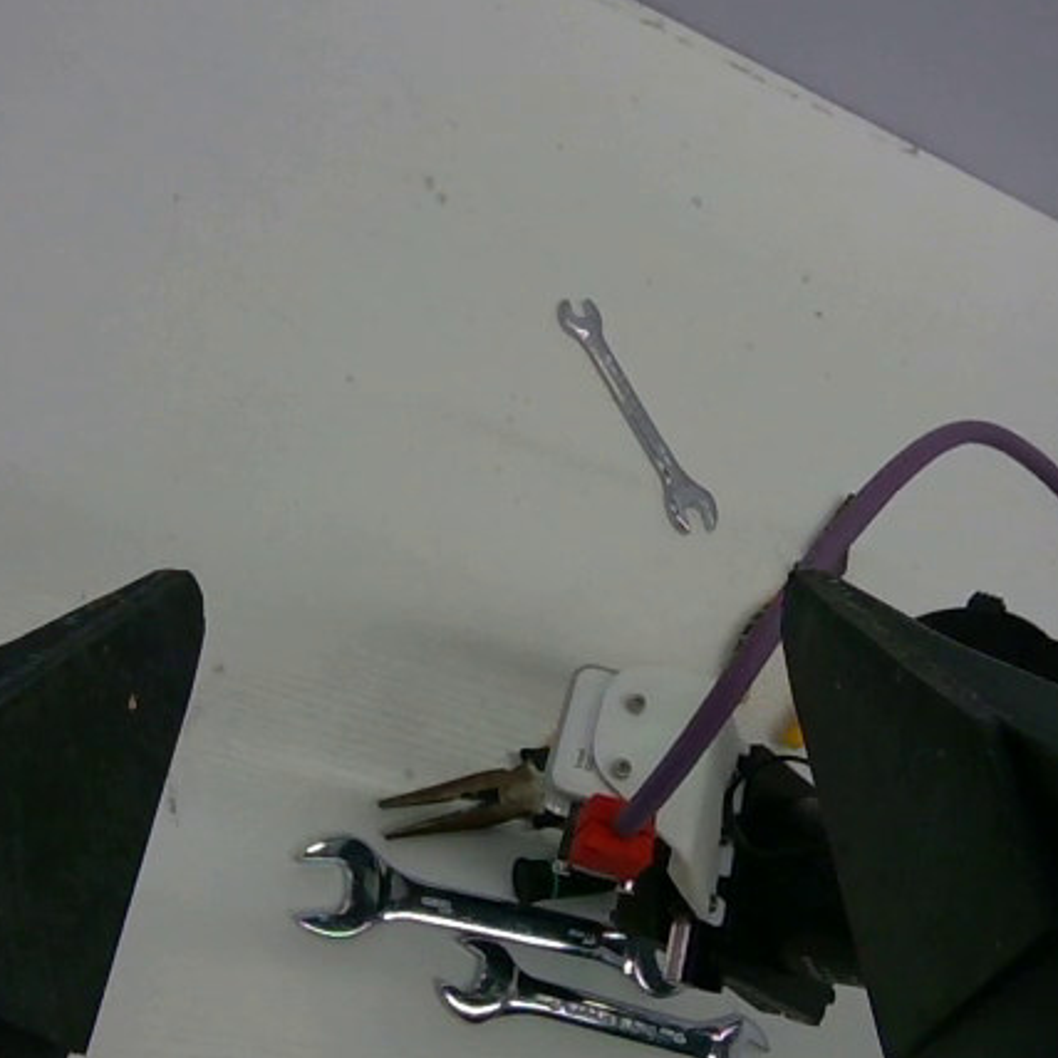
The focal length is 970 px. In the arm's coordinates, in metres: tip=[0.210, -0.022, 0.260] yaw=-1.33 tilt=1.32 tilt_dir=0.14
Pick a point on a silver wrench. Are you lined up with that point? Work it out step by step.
Silver wrench: at (501, 989)
Spot straight below the gripper: (247, 787)
Error right in the image ≈ 0.109 m
Error up in the image ≈ -0.075 m
Image right, in the arm's axes = (cos(yaw), sin(yaw)) = (cos(-1.33), sin(-1.33)) = (0.238, -0.971)
Image up, in the arm's axes = (-sin(yaw), cos(yaw)) = (0.971, 0.238)
Move = error right · image right + error up · image up = 0.109 · (0.238, -0.971) + (-0.075) · (0.971, 0.238) = (-0.047, -0.124) m
New position = tip + move = (0.210, -0.022) + (-0.047, -0.124) = (0.163, -0.146) m
Length of the move = √((-0.047)² + (-0.124)²) = 0.133 m
Lined up (within 0.02 m)? 0.133 ≥ 0.02, so no
